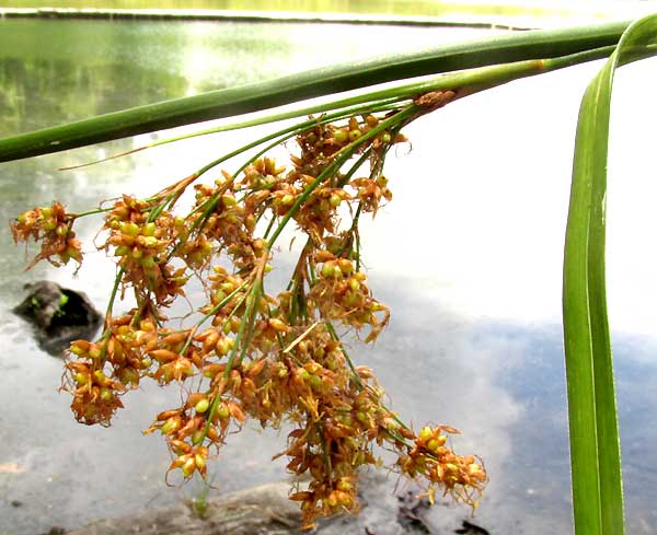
1. Work out how far the submerged log located at (58,315) is from the camera's viewpoint. Answer in a sentence.
Judging by eye, the submerged log located at (58,315) is 6.2 feet from the camera.
2. How do pixel (128,237) and pixel (552,315) compare, which is closer to the camera? Answer in a sentence.
Of the two, pixel (128,237) and pixel (552,315), the one nearest the camera is pixel (128,237).
3. How far from the submerged log located at (58,315) is pixel (128,237)? Answer in a sentence.
Pixel (128,237) and the submerged log located at (58,315) are 4.0 feet apart.
